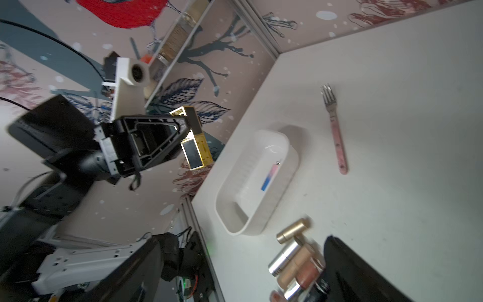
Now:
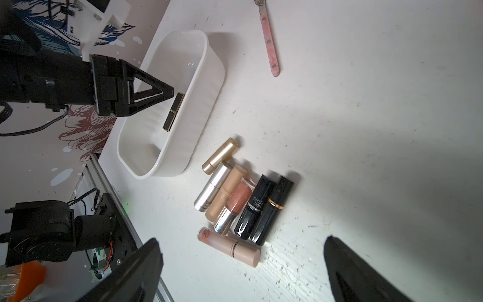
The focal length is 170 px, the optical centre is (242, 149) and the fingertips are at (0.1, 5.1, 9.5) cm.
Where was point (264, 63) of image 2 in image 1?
[332, 160]
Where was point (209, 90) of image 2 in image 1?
[286, 174]
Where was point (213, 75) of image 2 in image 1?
[290, 163]
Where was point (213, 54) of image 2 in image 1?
[291, 148]
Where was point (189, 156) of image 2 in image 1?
[265, 222]
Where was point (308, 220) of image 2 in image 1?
out of view
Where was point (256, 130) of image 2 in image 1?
[324, 216]
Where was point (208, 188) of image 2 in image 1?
[281, 257]
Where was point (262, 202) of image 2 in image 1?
[328, 287]
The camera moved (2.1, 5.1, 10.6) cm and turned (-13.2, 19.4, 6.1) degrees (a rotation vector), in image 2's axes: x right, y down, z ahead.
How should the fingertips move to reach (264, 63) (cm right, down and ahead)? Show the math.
Same point in image 1: (332, 160)
Lens distortion: small, but non-square pixels can throw off triangulation
Depth ≈ 27.1 cm
Right of the camera ≈ 3.5 cm
Down from the camera ≈ -12.7 cm
Offset = (right, down, depth) - fingertips = (3.5, -12.7, 27.1) - (0.1, 5.1, 9.5) = (3.4, -17.8, 17.6) cm
Between the fingers? no
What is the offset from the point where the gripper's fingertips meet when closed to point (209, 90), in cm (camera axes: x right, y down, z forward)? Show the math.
Same point in image 1: (286, 174)
Lens distortion: small, but non-square pixels can throw off triangulation
Depth ≈ 27.9 cm
Right of the camera ≈ -5.4 cm
Down from the camera ≈ -9.1 cm
Offset = (right, down, depth) - fingertips = (-5.4, -9.1, 27.9) - (0.1, 5.1, 9.5) = (-5.5, -14.2, 18.4) cm
Between the fingers? no
